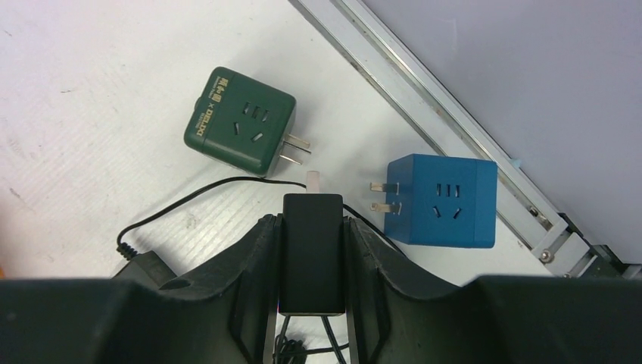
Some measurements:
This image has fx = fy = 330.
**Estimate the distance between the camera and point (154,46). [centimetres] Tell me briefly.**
Approximately 26.0 centimetres.

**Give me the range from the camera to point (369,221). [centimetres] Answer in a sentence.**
The depth is 26.7 centimetres.

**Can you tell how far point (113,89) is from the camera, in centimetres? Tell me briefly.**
25.5 centimetres, roughly.

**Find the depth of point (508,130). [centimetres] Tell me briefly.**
Depth: 29.9 centimetres.

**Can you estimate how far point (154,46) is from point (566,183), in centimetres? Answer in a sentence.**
It comes to 37.3 centimetres.

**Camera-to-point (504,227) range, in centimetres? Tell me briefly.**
27.7 centimetres.

